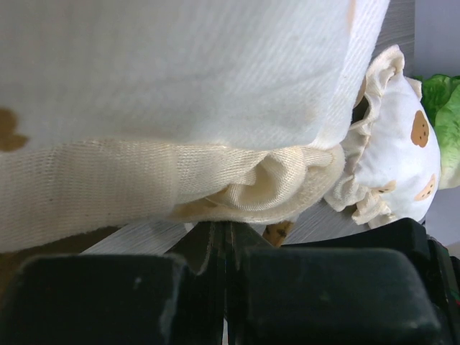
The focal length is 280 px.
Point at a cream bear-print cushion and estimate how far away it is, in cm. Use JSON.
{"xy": [390, 177], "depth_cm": 29.5}
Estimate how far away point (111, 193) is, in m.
0.072
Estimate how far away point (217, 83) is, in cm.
6.5
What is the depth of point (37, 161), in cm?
6.1
